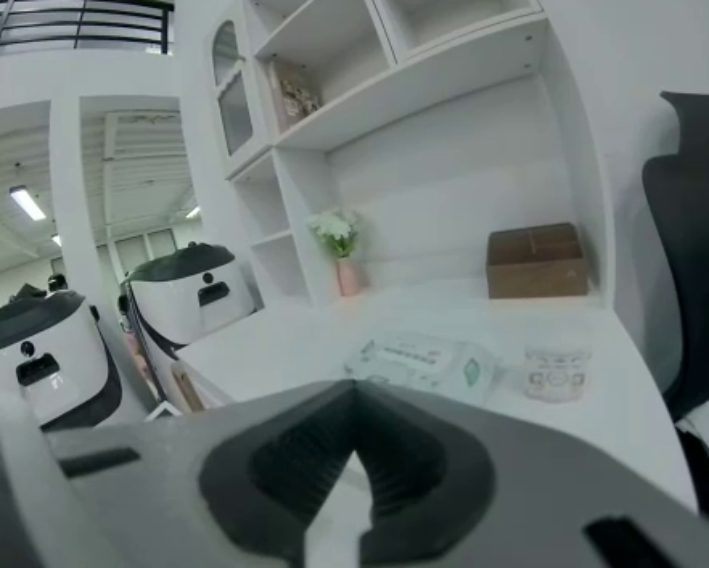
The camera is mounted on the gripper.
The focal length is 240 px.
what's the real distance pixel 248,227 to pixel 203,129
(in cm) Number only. 97.8
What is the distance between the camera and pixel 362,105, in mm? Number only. 483
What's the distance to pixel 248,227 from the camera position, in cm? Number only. 82.7
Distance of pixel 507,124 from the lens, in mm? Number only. 460
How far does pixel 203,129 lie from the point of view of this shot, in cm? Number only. 118.5
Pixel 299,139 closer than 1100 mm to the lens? yes
